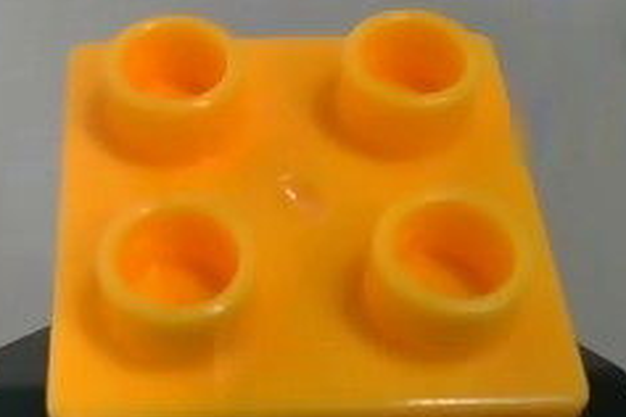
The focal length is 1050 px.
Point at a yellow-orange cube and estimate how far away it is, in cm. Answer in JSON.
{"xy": [315, 370], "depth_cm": 6.6}
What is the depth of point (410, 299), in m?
0.064
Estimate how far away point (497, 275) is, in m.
0.068
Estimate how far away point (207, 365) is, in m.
0.066
